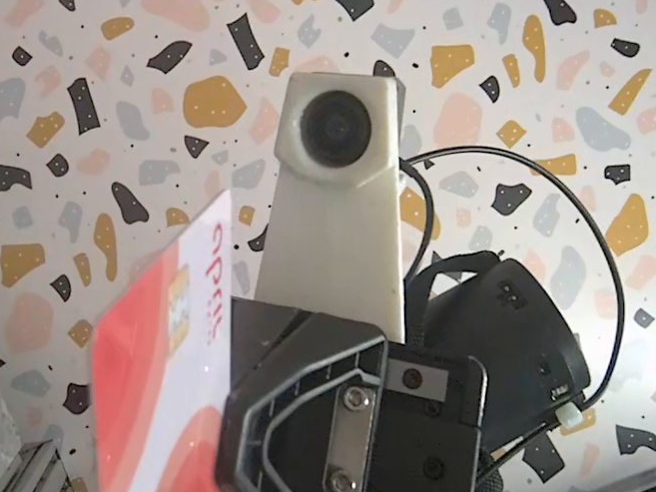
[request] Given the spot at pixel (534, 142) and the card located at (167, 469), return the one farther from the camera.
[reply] The spot at pixel (534, 142).
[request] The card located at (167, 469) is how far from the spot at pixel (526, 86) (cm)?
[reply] 73.3 cm.
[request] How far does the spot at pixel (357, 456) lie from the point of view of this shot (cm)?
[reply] 19.4 cm.
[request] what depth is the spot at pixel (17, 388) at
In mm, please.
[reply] 670 mm.
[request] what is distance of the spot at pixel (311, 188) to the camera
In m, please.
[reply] 0.221 m.
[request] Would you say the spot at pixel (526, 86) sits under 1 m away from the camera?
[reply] Yes.
